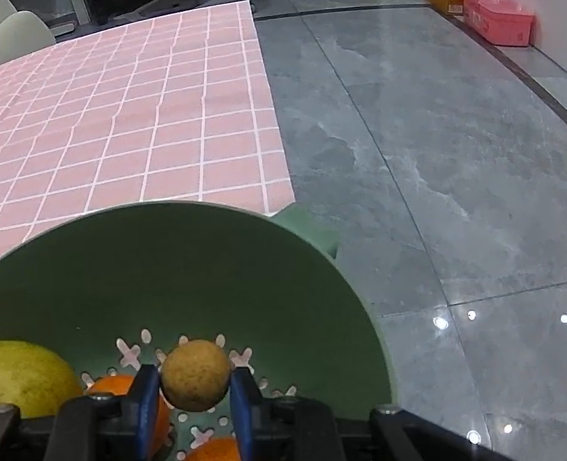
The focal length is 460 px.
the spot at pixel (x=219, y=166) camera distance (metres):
0.356
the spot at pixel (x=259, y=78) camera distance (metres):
0.466
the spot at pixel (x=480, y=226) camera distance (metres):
0.856
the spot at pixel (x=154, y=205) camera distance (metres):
0.201
